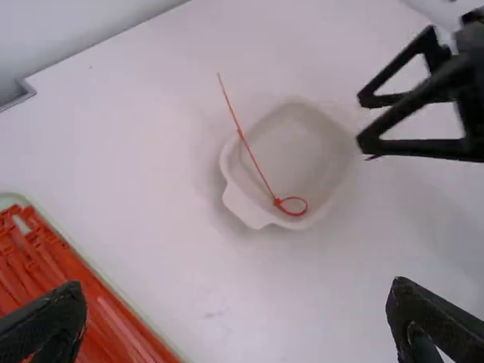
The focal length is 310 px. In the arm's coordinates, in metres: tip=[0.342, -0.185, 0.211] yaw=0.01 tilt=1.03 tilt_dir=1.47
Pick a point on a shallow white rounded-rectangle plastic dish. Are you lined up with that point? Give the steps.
Shallow white rounded-rectangle plastic dish: pixel (304, 152)
Spot straight below the gripper: (192, 350)
Error right in the image: about 0.142 m
Error up in the image: about 0.251 m
Image right, in the arm's axes = (cos(yaw), sin(yaw)) = (cos(0.01), sin(0.01)) = (1.000, 0.010)
Image up, in the arm's axes = (-sin(yaw), cos(yaw)) = (-0.010, 1.000)
Move = error right * image right + error up * image up = 0.142 * (1.000, 0.010) + 0.251 * (-0.010, 1.000) = (0.139, 0.252) m
Target = tip + move = (0.342, -0.185) + (0.139, 0.252) = (0.481, 0.067) m
Distance to move = sqrt(0.139^2 + 0.252^2) = 0.288 m
Lined up (within 0.02 m)? 0.288 >= 0.02, so no
